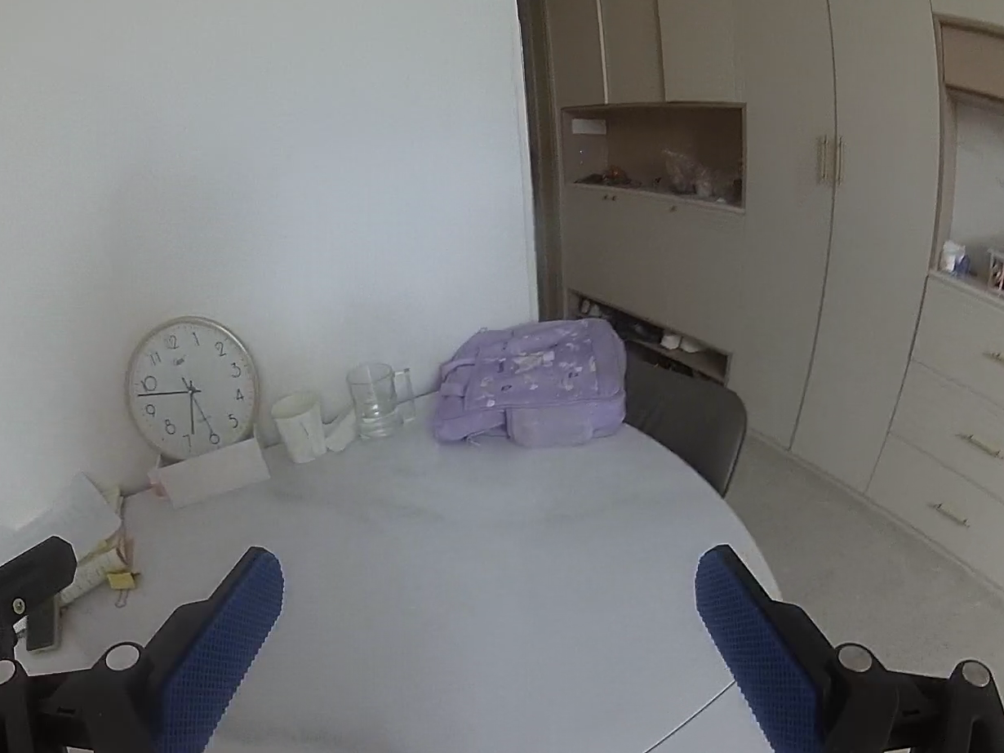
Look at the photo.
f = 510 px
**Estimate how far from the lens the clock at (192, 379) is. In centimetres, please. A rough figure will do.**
76

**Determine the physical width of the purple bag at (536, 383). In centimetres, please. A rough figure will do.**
33

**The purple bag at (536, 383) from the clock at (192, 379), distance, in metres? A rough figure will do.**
0.60

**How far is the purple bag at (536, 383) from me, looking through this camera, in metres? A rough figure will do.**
0.85

